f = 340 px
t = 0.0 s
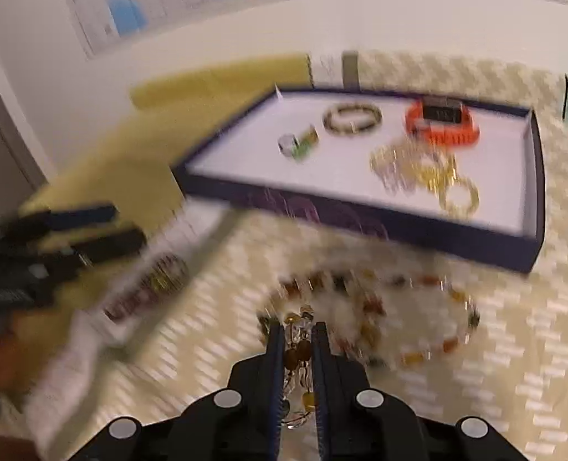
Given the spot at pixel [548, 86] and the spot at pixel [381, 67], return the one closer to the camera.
spot at pixel [548, 86]
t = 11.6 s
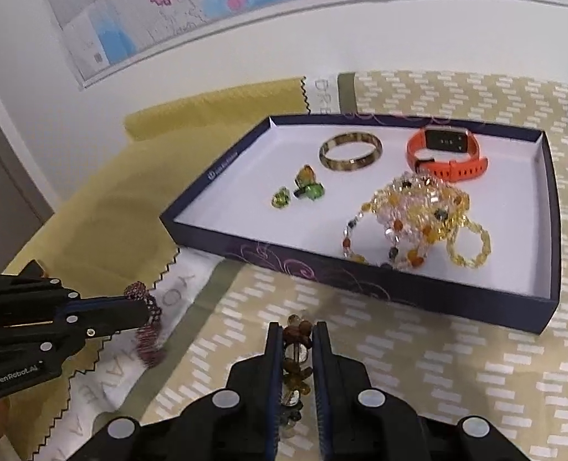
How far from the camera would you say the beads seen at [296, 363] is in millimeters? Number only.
117
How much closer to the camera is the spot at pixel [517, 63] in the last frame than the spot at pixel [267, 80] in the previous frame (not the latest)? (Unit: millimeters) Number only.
197
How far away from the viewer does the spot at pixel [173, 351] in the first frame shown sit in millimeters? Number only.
191
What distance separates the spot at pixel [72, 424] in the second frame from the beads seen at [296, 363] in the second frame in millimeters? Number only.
194
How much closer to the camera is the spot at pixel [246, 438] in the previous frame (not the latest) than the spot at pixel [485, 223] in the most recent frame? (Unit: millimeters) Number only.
144
